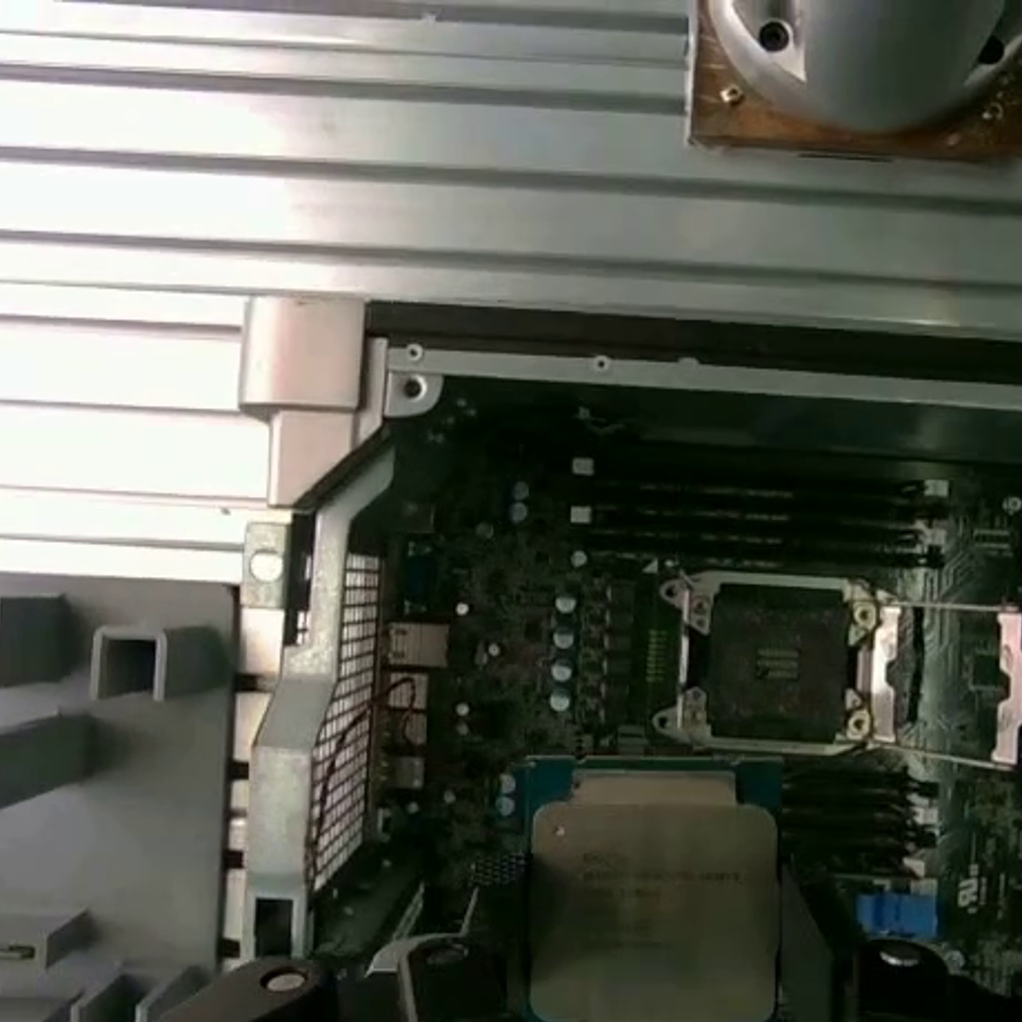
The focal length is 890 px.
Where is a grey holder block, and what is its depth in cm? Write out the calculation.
Pixel: (138, 660)
Edge pixels: (92, 664), (227, 664)
Apparent size = 227 − 92 = 135 px
Real size ≈ 5.6 cm
Distance from the camera = focal length × real size ÷ apparent size = 890 × 5.6 ÷ 135 = 36.9 cm
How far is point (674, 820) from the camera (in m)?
0.151
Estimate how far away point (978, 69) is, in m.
0.378
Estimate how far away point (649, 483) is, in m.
0.379
